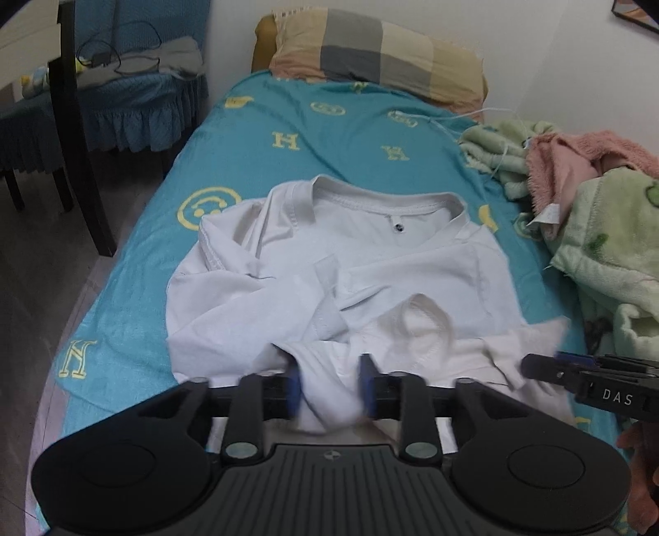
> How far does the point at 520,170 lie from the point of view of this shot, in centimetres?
Its depth is about 52.4cm.
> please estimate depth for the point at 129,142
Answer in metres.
Estimated at 0.696m.
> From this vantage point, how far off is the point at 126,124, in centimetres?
64.9cm.
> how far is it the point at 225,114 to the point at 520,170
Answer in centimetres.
They're about 60.6cm apart.
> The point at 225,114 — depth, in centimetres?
Maybe 50.1cm.
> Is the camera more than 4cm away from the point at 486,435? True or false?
true
